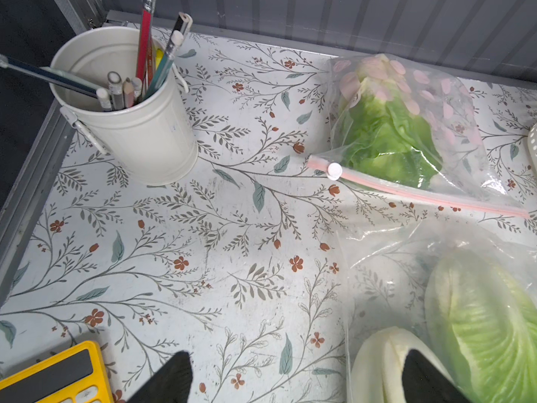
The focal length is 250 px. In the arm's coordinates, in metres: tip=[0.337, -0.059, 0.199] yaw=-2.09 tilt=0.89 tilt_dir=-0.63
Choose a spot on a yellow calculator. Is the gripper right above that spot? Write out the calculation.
Yellow calculator: pixel (47, 394)
Spot straight below the gripper: (273, 348)
Offset right in the image ≈ -0.186 m
Offset up in the image ≈ -0.030 m
Image right, in the arm's axes = (cos(yaw), sin(yaw)) = (cos(-2.09), sin(-2.09)) = (-0.496, -0.868)
Image up, in the arm's axes = (-sin(yaw), cos(yaw)) = (0.868, -0.496)
Move = offset right × image right + offset up × image up = -0.186 × (-0.496, -0.868) + (-0.030) × (0.868, -0.496) = (0.066, 0.176) m
Goal = tip + move = (0.337, -0.059) + (0.066, 0.176) = (0.403, 0.117) m
Distance to move = √(0.066² + 0.176²) = 0.188 m
Lined up (within 0.02 m)? 0.188 ≥ 0.02, so no
